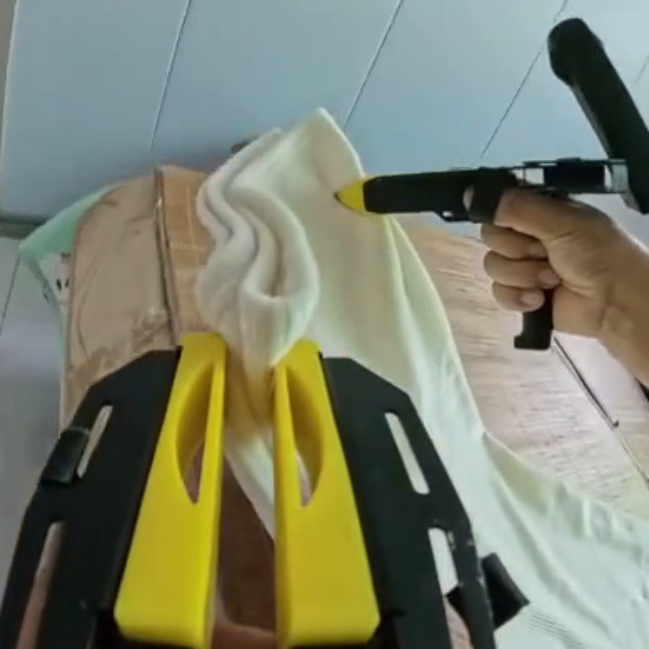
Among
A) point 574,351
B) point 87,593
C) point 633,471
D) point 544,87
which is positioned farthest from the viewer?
point 544,87

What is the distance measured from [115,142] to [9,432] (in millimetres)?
986

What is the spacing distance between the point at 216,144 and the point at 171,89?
0.826 ft

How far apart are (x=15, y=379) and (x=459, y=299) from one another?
123.6 centimetres

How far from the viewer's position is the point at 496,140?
6.062 ft

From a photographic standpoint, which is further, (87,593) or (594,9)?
(594,9)

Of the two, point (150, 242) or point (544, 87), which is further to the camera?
point (544, 87)

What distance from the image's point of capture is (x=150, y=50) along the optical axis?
1.232 metres

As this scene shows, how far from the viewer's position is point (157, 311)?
0.705 m

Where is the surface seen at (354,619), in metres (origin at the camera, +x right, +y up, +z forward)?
(0.006, -0.043, 0.061)

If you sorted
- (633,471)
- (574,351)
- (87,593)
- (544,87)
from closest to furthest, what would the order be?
(87,593), (633,471), (574,351), (544,87)

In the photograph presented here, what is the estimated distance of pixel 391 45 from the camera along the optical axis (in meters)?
1.460

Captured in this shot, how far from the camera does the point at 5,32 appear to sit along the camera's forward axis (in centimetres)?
100.9

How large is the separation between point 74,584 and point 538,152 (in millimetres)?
2282

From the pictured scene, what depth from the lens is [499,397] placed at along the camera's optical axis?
882 mm

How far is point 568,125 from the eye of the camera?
189.1 centimetres

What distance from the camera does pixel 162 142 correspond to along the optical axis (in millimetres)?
1457

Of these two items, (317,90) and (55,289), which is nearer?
(55,289)

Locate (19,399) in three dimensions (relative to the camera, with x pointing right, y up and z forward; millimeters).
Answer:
(-862, -211, 1138)

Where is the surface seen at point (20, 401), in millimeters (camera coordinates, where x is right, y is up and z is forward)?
(-855, -215, 1137)

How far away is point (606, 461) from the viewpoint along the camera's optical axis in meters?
0.906

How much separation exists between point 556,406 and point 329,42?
1260 millimetres

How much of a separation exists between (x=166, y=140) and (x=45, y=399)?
927 mm
